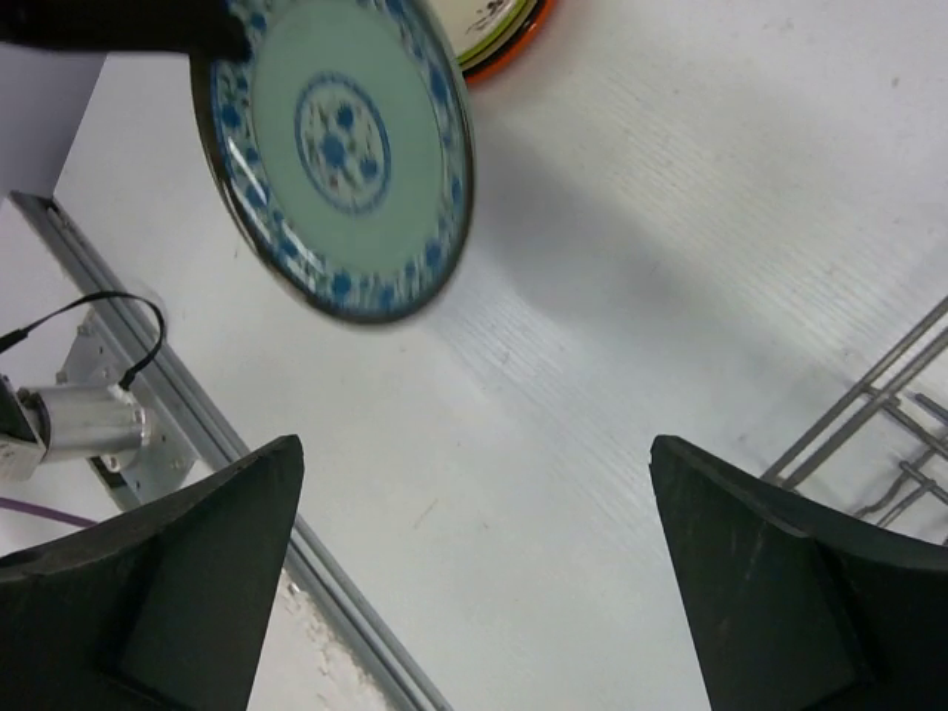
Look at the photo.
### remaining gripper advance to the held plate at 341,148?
Roughly 5.6 inches.

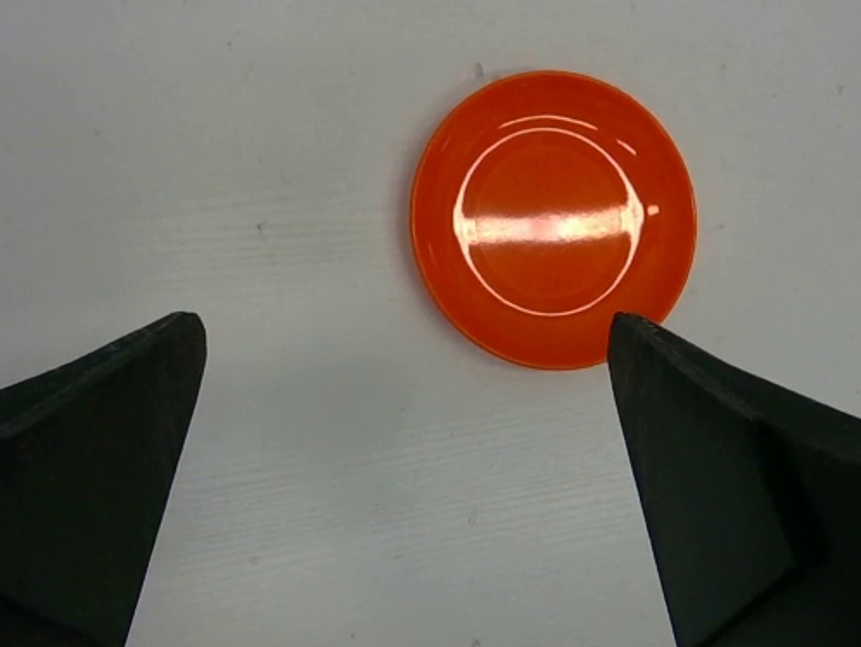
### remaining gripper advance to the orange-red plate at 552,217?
Roughly 6.0 inches.

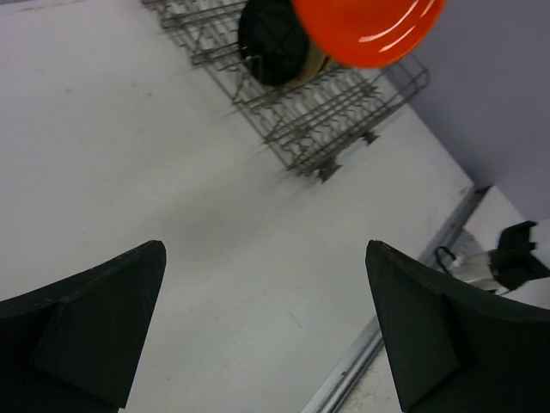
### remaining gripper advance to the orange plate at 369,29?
Roughly 7.1 inches.

